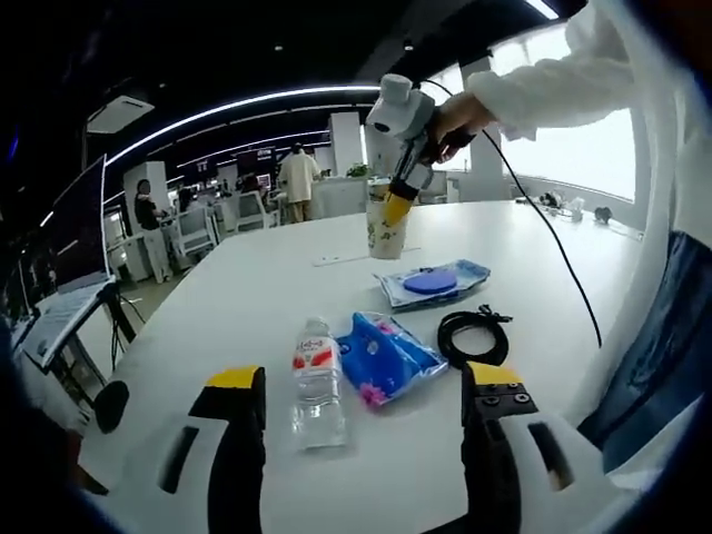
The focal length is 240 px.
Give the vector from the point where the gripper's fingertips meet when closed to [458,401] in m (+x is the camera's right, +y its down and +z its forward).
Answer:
(0.106, 0.096, 0.083)

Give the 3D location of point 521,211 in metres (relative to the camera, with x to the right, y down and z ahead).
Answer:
(0.843, -0.282, 1.028)

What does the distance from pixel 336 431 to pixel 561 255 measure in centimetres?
70.2

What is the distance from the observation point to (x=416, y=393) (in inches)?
9.02

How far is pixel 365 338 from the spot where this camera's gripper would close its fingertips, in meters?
0.18

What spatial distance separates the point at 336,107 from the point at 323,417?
6.25 m

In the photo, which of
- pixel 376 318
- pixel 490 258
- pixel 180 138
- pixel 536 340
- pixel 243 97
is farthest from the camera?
pixel 180 138

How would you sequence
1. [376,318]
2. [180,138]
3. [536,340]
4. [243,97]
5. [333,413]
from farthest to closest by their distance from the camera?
[180,138] → [243,97] → [376,318] → [536,340] → [333,413]

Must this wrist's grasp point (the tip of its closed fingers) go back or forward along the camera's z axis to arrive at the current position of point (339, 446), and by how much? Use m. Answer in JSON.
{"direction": "forward", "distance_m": 0.051}

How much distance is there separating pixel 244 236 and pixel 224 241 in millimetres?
108

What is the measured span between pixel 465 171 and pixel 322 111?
4154 mm

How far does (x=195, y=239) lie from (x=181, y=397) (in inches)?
117.20

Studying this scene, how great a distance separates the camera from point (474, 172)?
2868mm

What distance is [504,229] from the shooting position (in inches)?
29.59

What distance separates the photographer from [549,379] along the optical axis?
0.19 metres

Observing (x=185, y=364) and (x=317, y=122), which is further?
(x=317, y=122)

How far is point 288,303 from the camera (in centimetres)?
43.5

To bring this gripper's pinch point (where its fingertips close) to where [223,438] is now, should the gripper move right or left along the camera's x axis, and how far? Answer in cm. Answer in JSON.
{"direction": "left", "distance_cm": 4.0}

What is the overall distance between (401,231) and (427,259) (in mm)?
262

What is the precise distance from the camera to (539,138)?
1.73m

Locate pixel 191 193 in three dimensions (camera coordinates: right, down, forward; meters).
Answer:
(-2.254, -0.943, 2.382)

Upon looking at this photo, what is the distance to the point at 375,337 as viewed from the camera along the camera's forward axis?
287 millimetres

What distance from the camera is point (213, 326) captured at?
14.58 inches

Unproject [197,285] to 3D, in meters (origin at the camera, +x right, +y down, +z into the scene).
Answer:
(-0.474, 0.059, 0.549)

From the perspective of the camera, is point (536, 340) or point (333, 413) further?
point (536, 340)

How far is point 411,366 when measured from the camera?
23.1 centimetres

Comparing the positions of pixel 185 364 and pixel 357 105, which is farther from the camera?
pixel 357 105
